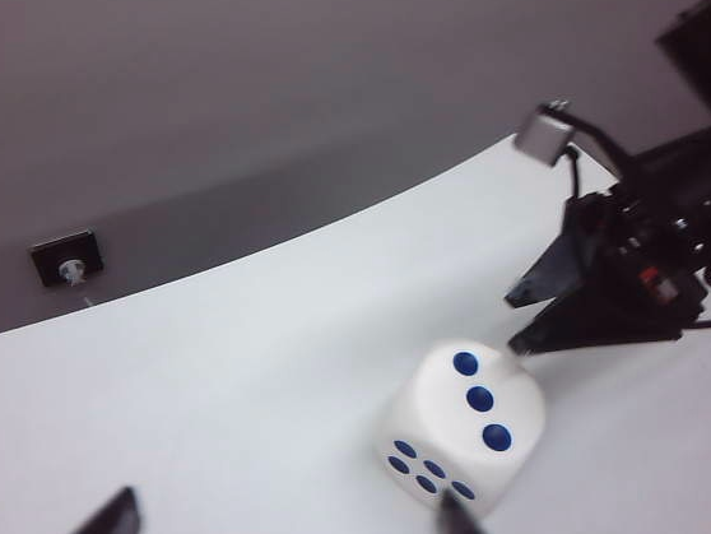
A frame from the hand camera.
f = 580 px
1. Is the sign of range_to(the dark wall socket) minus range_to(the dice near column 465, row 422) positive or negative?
positive
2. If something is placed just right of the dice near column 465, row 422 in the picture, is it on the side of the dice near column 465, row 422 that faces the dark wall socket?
no
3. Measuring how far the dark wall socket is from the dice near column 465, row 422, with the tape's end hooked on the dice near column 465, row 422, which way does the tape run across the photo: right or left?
left
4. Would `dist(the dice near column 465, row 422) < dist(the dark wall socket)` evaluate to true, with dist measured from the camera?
yes
